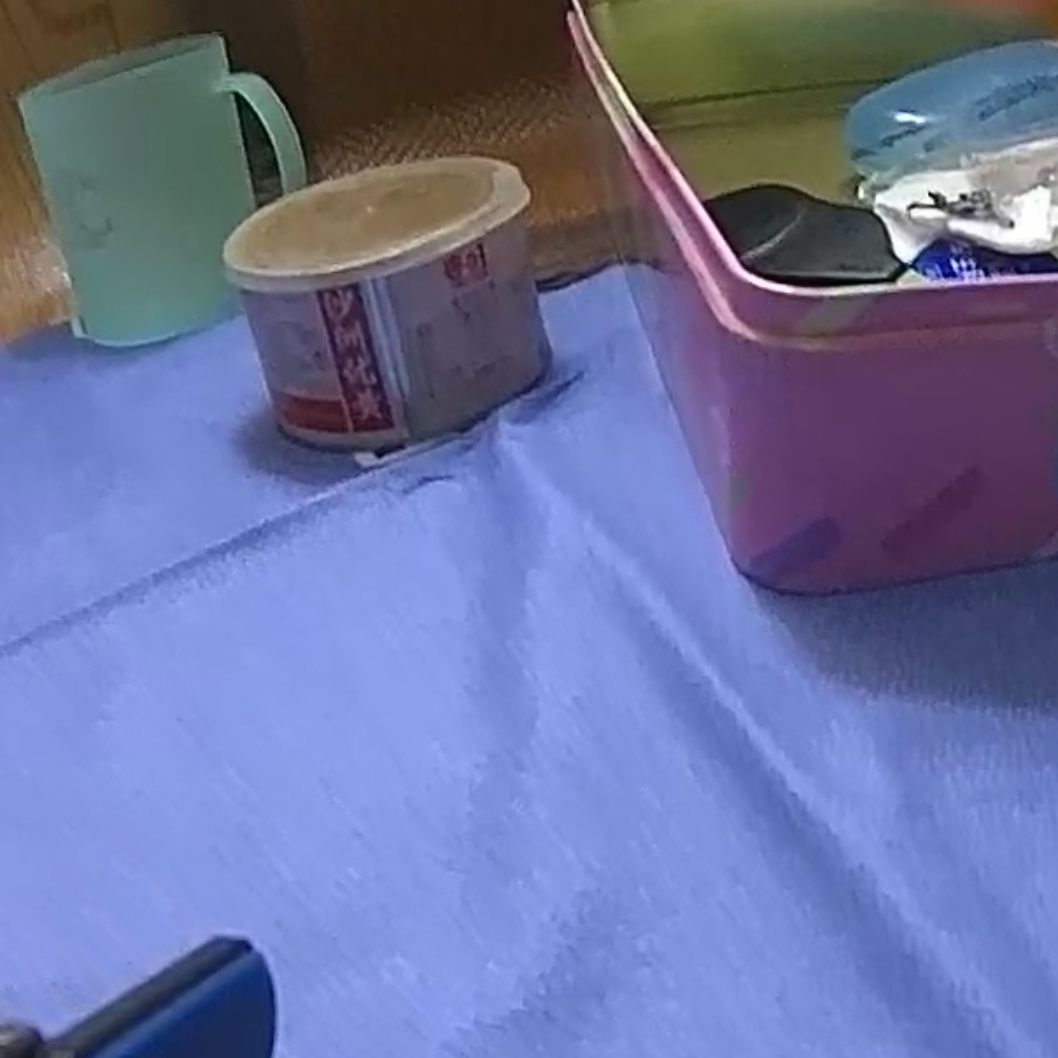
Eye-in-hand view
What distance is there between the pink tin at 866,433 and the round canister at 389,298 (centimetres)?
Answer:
13.3cm
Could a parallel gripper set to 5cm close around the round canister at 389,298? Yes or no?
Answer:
no
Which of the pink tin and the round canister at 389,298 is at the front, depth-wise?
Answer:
the pink tin
